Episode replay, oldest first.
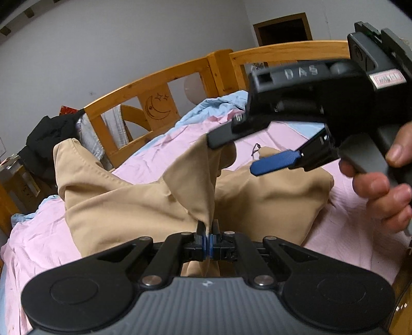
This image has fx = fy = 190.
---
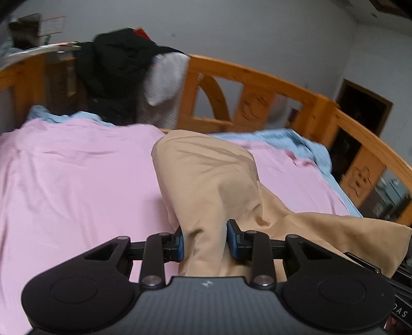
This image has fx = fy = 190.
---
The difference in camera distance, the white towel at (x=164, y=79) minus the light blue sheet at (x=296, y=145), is 15.7 centimeters.
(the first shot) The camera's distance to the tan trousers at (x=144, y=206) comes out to 16.2 centimeters.
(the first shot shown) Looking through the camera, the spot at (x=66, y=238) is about 32.3 centimeters away.
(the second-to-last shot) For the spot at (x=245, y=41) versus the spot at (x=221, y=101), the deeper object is the spot at (x=245, y=41).
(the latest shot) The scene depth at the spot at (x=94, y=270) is 5.7 centimeters.
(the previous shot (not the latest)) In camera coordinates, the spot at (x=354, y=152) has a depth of 9.9 centimeters.
